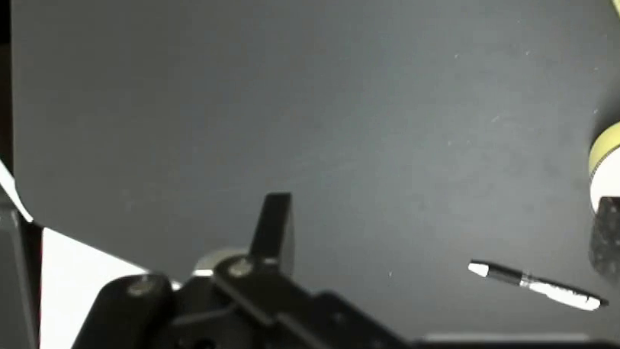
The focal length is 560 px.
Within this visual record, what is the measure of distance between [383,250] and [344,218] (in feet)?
0.189

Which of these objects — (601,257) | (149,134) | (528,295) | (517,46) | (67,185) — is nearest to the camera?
(601,257)

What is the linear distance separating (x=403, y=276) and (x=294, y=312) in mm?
555

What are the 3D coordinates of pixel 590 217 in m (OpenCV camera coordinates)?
(0.273, 0.042, 0.532)

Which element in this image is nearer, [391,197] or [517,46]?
[517,46]

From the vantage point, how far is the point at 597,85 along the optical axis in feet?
1.603

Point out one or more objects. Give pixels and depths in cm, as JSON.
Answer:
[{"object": "pen", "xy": [536, 285], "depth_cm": 57.5}]

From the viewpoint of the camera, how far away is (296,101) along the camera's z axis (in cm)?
60.5

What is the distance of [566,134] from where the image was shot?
51.3cm

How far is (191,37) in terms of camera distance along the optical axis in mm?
627

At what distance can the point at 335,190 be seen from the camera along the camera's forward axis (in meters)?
0.625

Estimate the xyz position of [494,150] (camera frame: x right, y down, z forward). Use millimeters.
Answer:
(183, -23, 543)

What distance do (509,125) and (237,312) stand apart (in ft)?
1.557

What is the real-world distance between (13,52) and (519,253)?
0.659 m

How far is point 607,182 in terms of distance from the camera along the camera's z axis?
0.440m

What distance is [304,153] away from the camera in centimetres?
62.3

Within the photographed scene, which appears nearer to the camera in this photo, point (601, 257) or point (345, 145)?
point (601, 257)

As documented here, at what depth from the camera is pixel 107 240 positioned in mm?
786
